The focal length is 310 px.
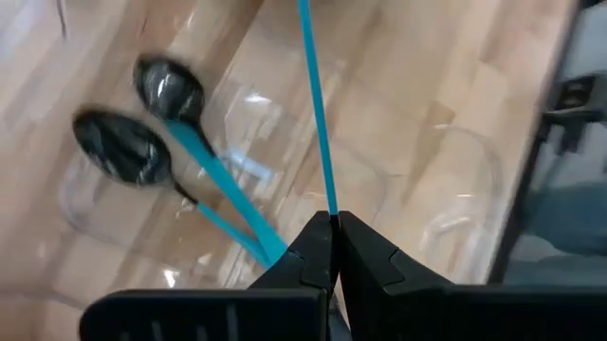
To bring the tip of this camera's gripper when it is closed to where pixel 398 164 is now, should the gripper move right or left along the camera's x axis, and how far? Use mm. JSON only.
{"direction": "right", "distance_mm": 79}

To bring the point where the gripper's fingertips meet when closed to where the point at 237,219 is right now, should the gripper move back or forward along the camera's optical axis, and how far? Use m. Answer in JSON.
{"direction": "forward", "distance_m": 0.131}

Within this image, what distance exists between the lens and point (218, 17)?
24.8 centimetres

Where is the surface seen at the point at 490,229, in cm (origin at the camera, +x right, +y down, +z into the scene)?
(19.6, 6.0, 32.2)

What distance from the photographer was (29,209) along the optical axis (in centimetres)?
20.1

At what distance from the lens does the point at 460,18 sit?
0.330 metres

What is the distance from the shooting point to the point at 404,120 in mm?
298

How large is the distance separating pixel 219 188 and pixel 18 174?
0.423 feet

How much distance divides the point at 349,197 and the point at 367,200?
0.018 meters

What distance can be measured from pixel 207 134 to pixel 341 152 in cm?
11.5

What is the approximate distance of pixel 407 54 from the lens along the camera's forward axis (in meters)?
0.304

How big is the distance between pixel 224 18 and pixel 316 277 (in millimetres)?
249

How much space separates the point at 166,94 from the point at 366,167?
17.6 cm

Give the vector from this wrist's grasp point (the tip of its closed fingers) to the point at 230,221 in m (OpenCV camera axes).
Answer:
(-0.068, 0.018, 0.129)

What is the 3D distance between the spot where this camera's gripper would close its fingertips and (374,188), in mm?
181

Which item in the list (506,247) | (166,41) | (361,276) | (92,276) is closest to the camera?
(361,276)

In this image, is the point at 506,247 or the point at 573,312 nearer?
the point at 573,312

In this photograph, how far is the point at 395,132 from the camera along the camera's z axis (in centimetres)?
29.4

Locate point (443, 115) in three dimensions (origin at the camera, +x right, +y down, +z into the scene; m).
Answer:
(0.141, -0.059, 0.313)

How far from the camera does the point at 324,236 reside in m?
0.083

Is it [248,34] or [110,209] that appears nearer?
[110,209]

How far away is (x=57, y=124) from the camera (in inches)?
8.23

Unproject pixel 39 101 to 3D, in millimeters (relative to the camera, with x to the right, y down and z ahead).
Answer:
(-181, -48, 207)

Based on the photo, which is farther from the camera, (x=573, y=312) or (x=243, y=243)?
(x=243, y=243)

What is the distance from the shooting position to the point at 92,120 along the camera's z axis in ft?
0.634

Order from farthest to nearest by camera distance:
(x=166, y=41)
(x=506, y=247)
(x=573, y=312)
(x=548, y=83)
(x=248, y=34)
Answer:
(x=548, y=83), (x=506, y=247), (x=248, y=34), (x=166, y=41), (x=573, y=312)
